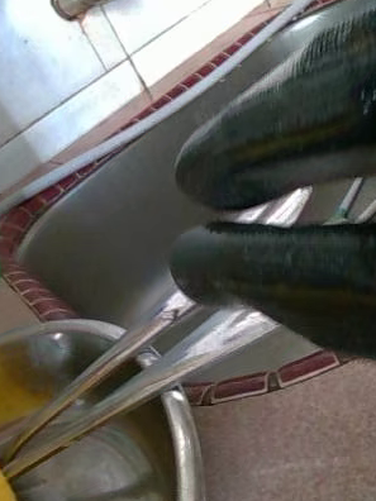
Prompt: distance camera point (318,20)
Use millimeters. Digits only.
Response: 489

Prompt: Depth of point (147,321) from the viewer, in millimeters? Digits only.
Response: 139

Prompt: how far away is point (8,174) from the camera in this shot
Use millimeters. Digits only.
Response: 465

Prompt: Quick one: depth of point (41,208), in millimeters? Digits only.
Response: 399

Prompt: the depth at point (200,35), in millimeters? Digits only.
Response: 547

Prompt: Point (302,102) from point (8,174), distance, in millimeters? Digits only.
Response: 443

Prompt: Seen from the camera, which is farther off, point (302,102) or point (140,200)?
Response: point (140,200)

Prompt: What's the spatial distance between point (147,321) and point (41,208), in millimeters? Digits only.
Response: 286

